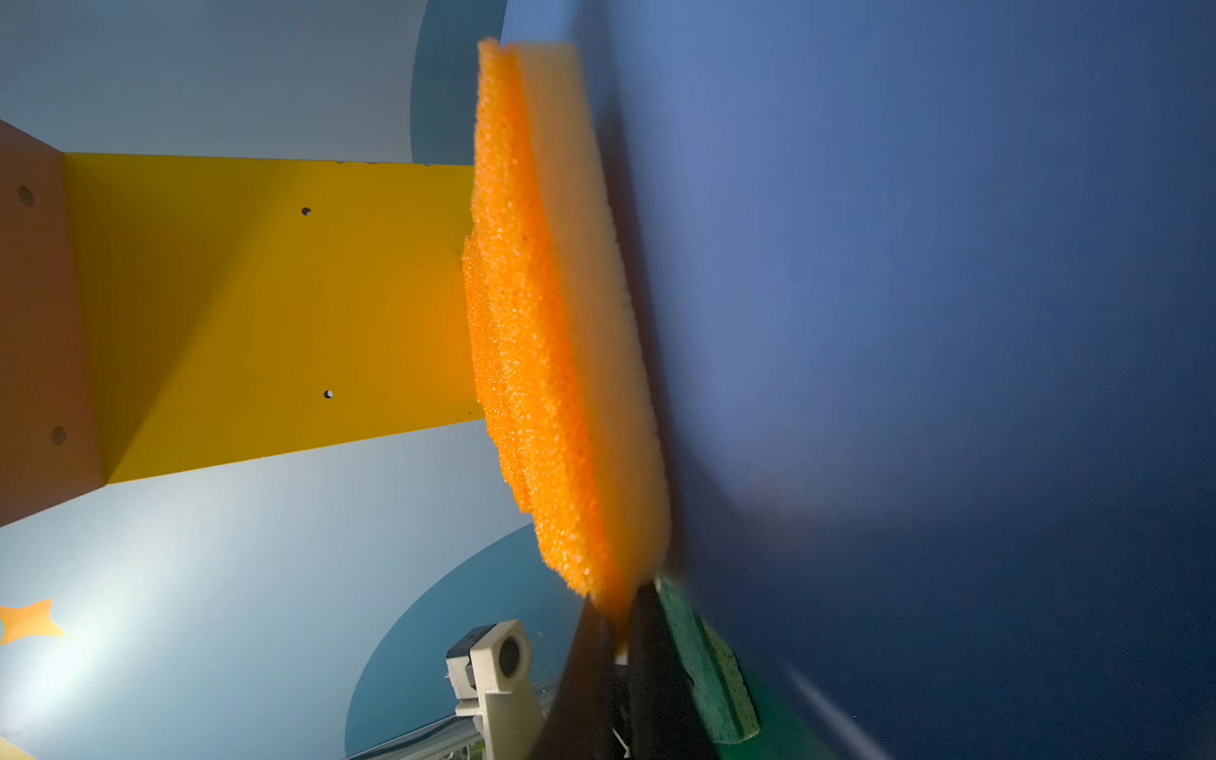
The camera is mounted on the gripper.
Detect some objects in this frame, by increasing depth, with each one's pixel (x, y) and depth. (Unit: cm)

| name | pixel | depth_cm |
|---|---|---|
| white camera | [488, 669] | 26.0 |
| yellow shelf | [234, 310] | 30.0 |

